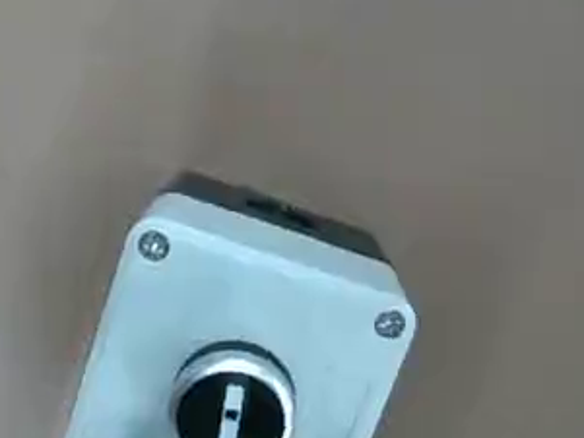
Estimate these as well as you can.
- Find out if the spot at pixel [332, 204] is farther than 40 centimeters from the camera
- no
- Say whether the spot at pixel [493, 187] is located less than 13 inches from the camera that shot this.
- yes
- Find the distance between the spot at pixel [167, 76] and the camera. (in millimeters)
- About 226 millimeters.
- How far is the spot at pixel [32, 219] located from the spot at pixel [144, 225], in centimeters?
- About 8.3 centimeters.
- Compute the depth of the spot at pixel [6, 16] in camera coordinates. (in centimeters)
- Close to 22.1 centimeters.
